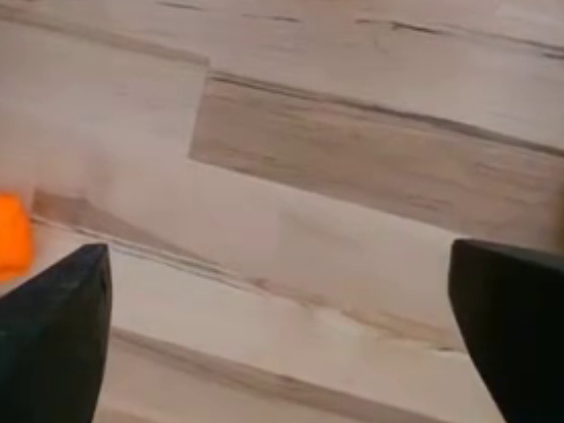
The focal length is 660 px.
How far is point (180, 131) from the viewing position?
274 mm

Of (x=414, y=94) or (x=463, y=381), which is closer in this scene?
(x=414, y=94)

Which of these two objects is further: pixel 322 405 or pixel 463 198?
pixel 322 405

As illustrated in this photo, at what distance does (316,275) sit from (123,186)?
0.093m

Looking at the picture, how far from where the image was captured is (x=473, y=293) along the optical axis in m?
0.103

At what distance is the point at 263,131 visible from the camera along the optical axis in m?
0.272

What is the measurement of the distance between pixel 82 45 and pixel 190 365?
0.502 ft

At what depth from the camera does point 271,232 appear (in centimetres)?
28.8

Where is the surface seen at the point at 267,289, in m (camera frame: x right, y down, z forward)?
(-0.007, 0.034, 0.297)

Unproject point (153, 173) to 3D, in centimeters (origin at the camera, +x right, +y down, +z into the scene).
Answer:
(-5.5, -1.6, 28.0)

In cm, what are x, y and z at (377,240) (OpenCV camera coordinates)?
(4.0, 1.2, 28.7)

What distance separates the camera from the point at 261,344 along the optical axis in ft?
1.005

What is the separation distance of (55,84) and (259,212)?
0.336 ft

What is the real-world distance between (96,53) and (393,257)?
0.498 feet

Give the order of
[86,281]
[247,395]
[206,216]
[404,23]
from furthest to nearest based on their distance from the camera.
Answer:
[247,395] > [206,216] > [404,23] > [86,281]

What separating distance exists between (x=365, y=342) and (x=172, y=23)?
163 millimetres

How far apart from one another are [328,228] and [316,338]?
0.174 feet

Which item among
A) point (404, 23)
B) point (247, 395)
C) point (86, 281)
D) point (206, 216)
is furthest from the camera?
point (247, 395)

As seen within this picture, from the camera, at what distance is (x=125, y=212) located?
287mm

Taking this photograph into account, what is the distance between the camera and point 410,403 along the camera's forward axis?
31.4 cm

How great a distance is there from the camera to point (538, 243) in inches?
11.23

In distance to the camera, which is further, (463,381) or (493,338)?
(463,381)

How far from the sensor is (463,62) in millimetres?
261
